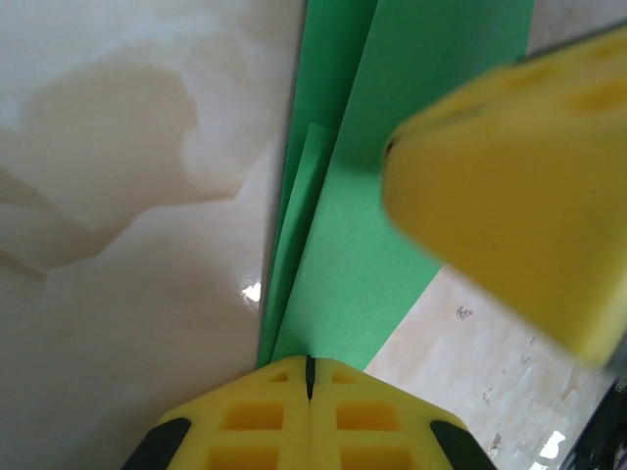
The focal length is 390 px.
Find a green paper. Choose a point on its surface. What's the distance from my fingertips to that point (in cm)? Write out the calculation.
Where the fingertips would meet: at (310, 378), depth ≈ 9.4 cm
Green paper: at (320, 137), depth ≈ 8.3 cm
Forward = object depth − fingertip depth = 8.3 − 9.4 = -1.1 cm
Right of the fingertips ≈ 0.2 cm
Down from the fingertips ≈ -5.6 cm
Straight-line distance = √(forward² + right² + down²) = √((-1.1)² + 0.2² + (-5.6)²) = 5.7 cm
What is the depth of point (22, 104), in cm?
5.3
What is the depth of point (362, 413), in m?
0.07
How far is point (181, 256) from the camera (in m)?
0.07
